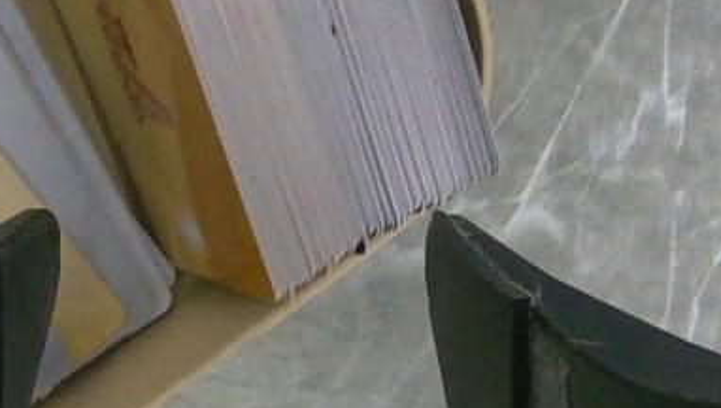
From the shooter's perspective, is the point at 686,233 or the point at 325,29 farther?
the point at 686,233

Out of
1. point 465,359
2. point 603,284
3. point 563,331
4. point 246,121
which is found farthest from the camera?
point 603,284

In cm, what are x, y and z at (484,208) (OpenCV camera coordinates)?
(3.6, 0.1, 25.2)

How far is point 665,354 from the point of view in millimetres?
82

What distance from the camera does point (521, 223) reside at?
0.261 meters

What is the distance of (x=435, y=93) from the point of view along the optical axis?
16.3cm

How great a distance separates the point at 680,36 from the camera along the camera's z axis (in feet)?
0.939

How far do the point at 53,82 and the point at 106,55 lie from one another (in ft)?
0.038

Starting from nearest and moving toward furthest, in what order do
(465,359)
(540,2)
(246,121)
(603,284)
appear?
(465,359) → (246,121) → (540,2) → (603,284)

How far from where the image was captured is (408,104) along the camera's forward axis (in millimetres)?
160

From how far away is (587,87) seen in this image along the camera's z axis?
26.7cm

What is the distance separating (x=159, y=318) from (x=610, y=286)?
0.167 metres

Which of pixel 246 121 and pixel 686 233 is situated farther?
pixel 686 233

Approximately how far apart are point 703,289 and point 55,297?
0.243 metres

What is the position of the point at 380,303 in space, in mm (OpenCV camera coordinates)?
(5, 27, 237)

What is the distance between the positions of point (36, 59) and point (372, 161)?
69mm

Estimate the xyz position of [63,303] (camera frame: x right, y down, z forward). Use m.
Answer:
(-0.060, 0.020, 0.163)

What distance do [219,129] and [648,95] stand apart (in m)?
0.187

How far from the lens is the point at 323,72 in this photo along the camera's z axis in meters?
0.149

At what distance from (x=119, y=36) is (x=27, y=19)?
28 mm

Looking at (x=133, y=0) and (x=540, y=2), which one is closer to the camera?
(x=133, y=0)

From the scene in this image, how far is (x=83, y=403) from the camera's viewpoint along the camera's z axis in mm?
162

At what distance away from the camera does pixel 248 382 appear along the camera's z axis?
0.218 m
